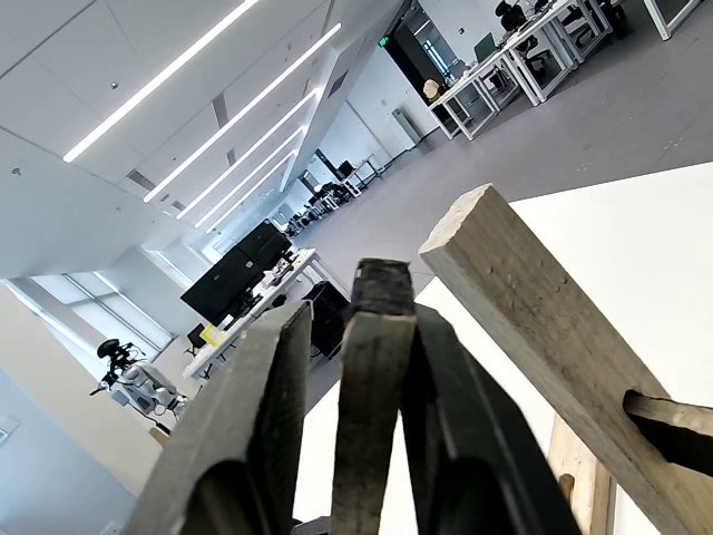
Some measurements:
Prompt: Out of the crossbar at pixel (671, 414) and point (347, 372), which is closer in? Tell me briefly.
Response: Point (347, 372) sits closer.

Prompt: Out of point (477, 311) and point (273, 321), which is closer in? Tell me briefly.
Response: Point (273, 321) sits closer.

Prompt: Out of point (511, 292) and point (286, 493), which is closer in? Tell me briefly.
Response: Point (286, 493) sits closer.

